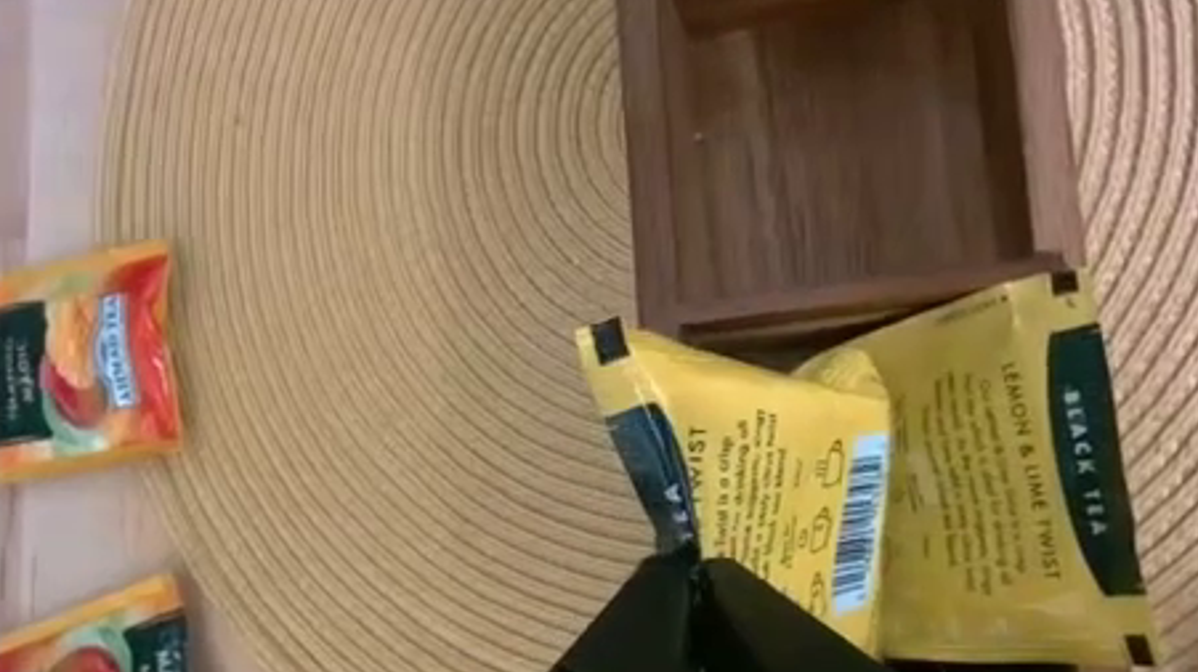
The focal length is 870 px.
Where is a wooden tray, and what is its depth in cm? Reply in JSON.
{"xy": [856, 187], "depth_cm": 19.8}
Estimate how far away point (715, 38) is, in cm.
20.4
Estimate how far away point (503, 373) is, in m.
0.23
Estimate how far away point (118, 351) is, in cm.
24.5
